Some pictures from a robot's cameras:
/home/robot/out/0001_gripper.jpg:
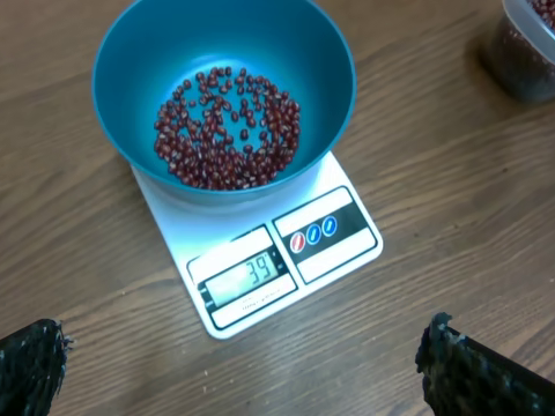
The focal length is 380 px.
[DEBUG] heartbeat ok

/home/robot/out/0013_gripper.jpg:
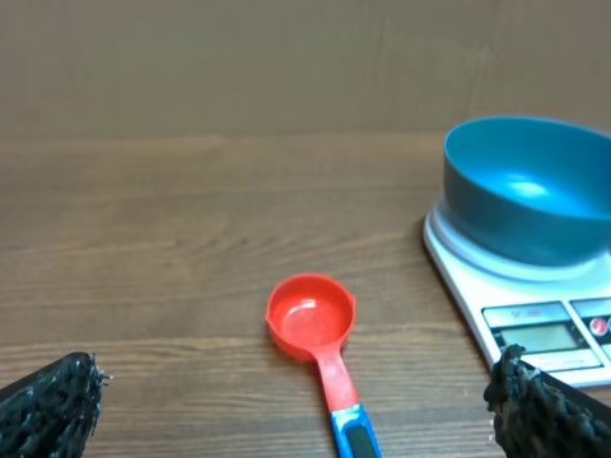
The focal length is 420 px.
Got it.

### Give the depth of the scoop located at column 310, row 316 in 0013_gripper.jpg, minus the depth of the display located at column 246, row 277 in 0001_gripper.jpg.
46 millimetres

